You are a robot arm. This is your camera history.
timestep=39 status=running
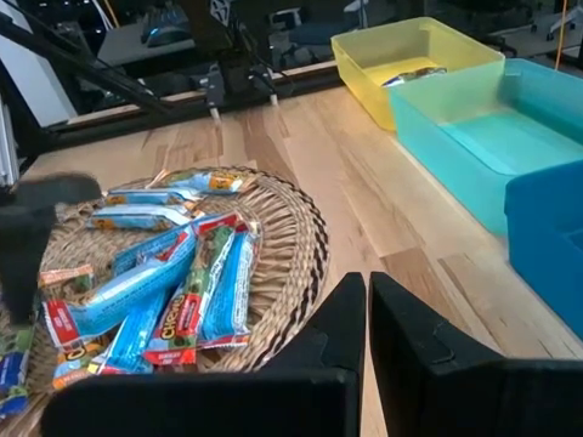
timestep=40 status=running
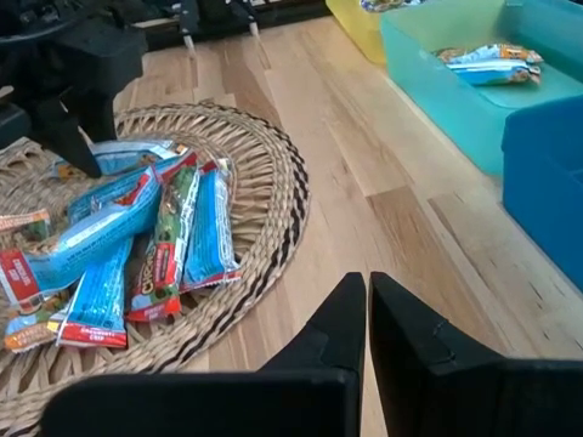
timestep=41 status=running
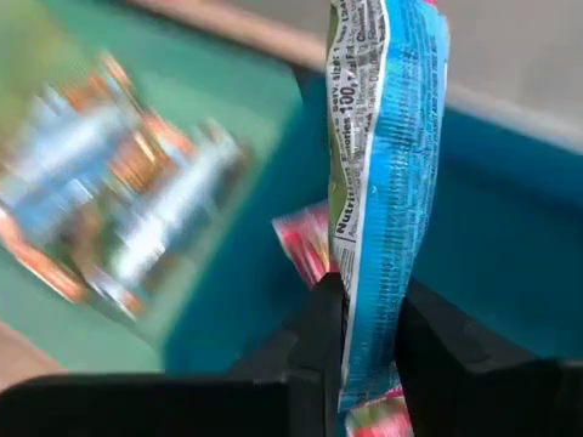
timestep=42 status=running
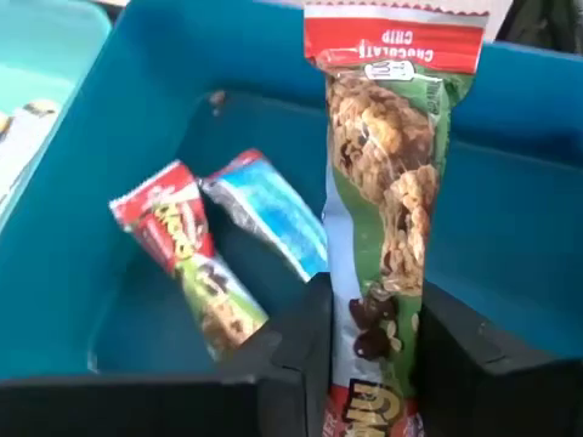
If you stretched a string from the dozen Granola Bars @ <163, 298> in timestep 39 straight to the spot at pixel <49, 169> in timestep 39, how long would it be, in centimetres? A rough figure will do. 42 cm
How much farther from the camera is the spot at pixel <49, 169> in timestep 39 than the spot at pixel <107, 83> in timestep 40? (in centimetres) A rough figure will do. 31 cm
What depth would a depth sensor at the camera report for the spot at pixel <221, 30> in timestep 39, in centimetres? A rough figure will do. 58 cm
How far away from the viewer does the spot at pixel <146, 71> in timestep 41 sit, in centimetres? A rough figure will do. 33 cm
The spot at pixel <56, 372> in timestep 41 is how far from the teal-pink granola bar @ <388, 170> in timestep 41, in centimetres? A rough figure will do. 30 cm
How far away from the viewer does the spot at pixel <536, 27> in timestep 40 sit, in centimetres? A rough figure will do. 44 cm
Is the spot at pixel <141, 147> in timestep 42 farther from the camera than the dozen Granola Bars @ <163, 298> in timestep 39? no
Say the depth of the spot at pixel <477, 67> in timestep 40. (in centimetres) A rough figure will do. 42 cm
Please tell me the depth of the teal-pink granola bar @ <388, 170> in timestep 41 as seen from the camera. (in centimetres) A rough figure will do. 8 cm
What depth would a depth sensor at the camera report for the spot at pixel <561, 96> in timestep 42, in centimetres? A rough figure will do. 17 cm
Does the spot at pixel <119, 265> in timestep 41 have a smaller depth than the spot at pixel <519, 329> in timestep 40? no
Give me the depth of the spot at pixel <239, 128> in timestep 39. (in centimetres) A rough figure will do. 66 cm
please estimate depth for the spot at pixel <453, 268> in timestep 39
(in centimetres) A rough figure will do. 32 cm
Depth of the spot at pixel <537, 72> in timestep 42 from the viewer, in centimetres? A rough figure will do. 17 cm
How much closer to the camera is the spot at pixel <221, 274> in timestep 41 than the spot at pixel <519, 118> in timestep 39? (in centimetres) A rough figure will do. 29 cm
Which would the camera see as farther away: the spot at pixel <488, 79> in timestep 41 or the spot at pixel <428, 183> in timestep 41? the spot at pixel <488, 79> in timestep 41
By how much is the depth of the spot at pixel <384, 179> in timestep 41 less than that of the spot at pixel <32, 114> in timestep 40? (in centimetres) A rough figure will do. 22 cm
